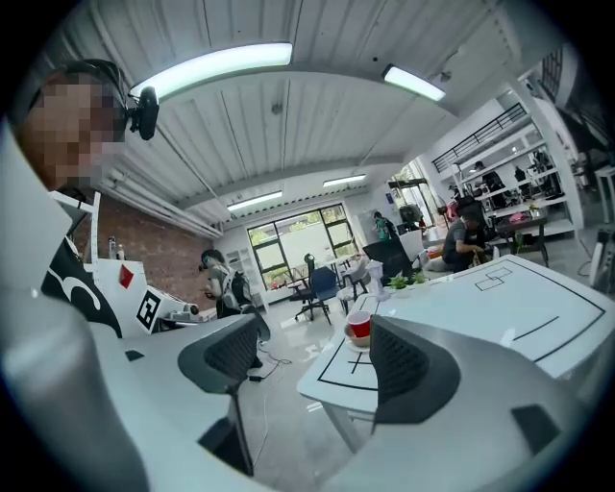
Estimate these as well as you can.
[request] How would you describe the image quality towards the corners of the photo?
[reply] The corners are black and the view is strongly curved, as is typical of a fisheye lens.
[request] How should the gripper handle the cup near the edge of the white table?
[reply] Grip it gently and keep it level.
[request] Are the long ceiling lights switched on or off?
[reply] Switched on.
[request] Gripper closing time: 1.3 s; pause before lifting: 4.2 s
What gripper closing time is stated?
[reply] 1.3 s
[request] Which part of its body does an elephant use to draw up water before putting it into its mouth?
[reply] An elephant uses its trunk to draw up water before putting it into its mouth.
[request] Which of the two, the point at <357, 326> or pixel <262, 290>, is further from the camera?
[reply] pixel <262, 290>
